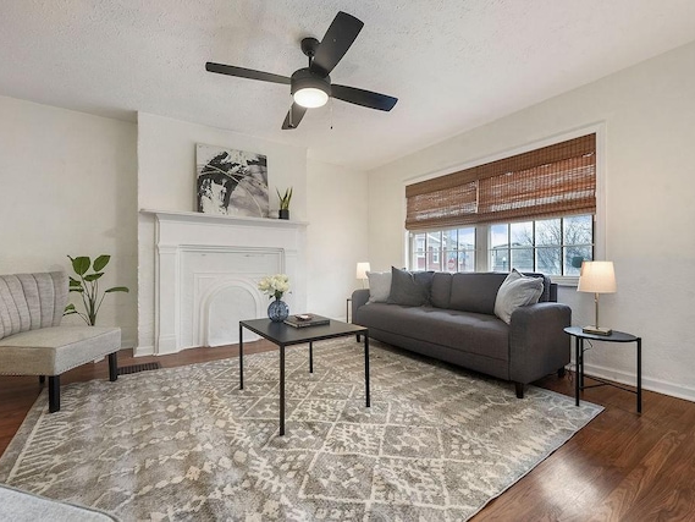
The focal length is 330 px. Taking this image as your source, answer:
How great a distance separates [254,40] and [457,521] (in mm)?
2959

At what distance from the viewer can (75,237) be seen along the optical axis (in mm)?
3353

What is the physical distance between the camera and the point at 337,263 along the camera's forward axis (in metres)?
5.24

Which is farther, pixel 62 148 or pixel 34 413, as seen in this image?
pixel 62 148

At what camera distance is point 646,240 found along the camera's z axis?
264cm

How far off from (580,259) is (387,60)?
2450 millimetres

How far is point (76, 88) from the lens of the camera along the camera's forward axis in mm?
2896

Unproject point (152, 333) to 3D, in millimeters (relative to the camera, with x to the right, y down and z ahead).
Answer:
(-2103, 772, 3435)

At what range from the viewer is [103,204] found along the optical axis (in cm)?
350

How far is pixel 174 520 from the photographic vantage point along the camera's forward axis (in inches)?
47.7

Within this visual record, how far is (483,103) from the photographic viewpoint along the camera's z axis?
3.29 m

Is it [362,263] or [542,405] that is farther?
[362,263]

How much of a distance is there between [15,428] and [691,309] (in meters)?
4.48

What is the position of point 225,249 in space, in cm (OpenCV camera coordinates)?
(-148, -13, 388)

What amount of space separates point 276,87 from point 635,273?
11.1 feet

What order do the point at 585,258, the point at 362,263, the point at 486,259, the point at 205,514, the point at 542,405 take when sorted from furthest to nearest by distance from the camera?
the point at 362,263
the point at 486,259
the point at 585,258
the point at 542,405
the point at 205,514

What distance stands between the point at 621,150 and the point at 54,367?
447 cm

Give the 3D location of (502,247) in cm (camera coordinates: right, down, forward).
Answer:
(174, -15, 377)

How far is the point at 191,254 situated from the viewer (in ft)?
12.1

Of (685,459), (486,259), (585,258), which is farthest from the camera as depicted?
(486,259)

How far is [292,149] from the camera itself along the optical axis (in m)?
4.39

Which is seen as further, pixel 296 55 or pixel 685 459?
pixel 296 55

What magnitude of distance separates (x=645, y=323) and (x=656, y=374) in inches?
15.1
